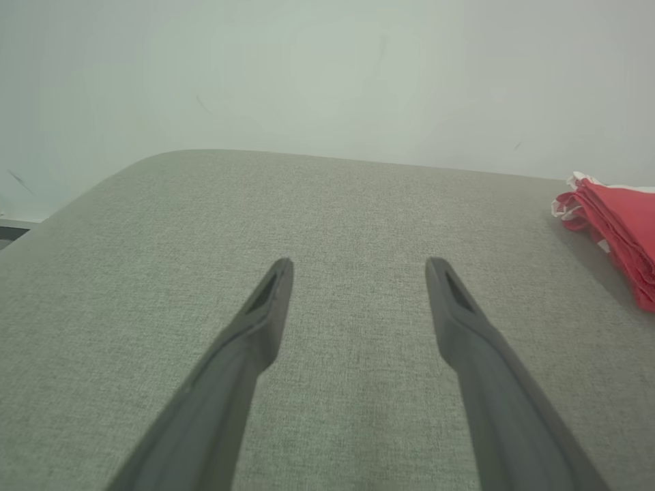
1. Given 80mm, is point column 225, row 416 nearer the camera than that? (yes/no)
Yes.
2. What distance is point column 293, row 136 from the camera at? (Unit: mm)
626mm.
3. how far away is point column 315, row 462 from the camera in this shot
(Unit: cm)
15.4cm.
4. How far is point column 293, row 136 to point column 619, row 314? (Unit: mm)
554mm.
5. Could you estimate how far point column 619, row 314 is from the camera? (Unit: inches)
8.4in.
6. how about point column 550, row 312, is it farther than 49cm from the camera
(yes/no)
No.
